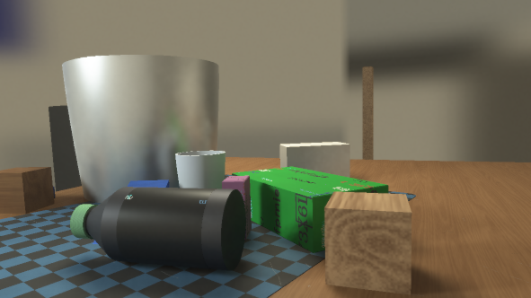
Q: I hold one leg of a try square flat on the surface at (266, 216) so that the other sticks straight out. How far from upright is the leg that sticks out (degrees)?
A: 90
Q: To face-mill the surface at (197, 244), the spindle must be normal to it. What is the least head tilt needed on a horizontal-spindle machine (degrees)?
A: 5
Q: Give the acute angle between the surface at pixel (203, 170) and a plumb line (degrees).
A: 4
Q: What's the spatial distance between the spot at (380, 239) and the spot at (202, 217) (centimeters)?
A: 12.3
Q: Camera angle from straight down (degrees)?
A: 85
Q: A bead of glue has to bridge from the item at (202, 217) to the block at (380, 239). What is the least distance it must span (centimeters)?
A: 7.1
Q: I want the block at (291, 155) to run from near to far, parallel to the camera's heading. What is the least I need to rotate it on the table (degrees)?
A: 81
